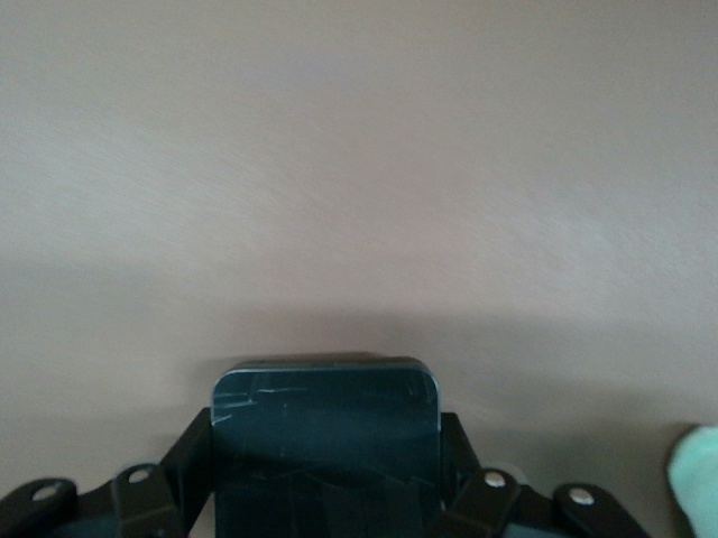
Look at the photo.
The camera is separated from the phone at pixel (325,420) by 5.6 inches.
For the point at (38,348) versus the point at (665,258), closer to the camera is the point at (38,348).
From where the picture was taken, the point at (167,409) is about 6.2 inches away.
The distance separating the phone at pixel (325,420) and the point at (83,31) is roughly 6.4 inches.
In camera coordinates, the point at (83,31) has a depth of 6.1 inches.
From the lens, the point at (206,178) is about 6.3 inches away.
